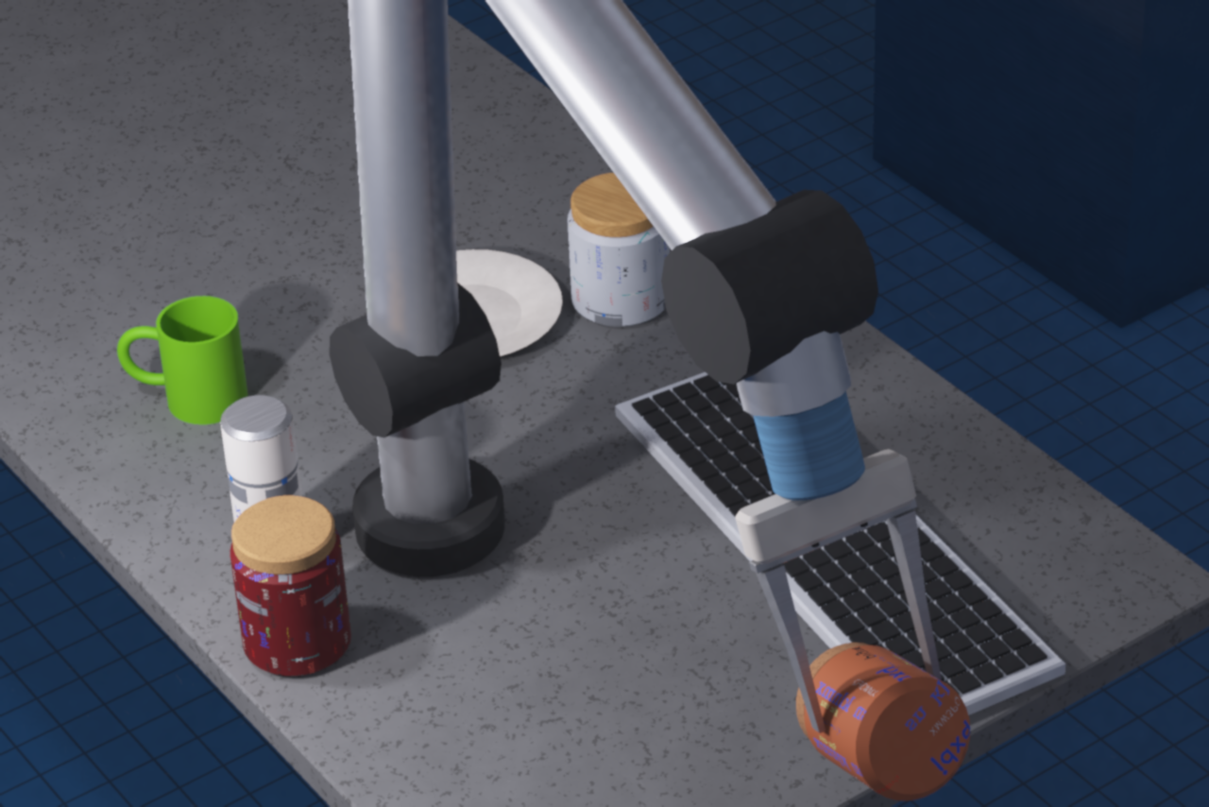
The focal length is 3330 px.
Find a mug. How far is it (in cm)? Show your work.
Position in the image: (194, 358)
Edges: (173, 303), (189, 423)
Size in pixels = √((189 - 173)² + (423 - 303)²) = 121 px
Real size ≈ 9.7 cm
Depth = focal length · real size / size in pixels = 3330 · 9.7 / 121 = 267.0 cm
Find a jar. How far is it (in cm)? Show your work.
Position in the image: (290, 586)
Edges: (279, 496), (299, 674)
Size in pixels = √((299 - 279)² + (674 - 496)²) = 179 px
Real size ≈ 13.1 cm
Depth = focal length · real size / size in pixels = 3330 · 13.1 / 179 = 243.7 cm
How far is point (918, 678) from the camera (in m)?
2.022
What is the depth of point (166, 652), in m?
3.700
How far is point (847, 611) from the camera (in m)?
2.443
